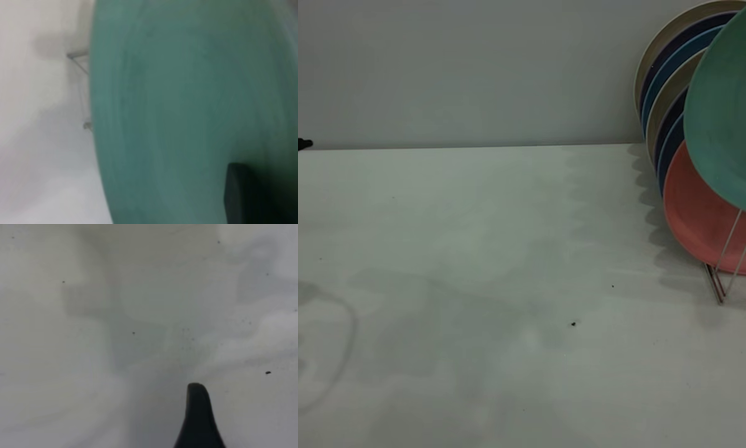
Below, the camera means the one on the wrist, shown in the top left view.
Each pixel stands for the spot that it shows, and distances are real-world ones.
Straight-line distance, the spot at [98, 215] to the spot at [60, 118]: 5.7 in.
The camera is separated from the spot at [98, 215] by 15.2 in.
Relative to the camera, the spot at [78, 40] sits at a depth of 12.9 in.
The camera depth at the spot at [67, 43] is 12.8 in.
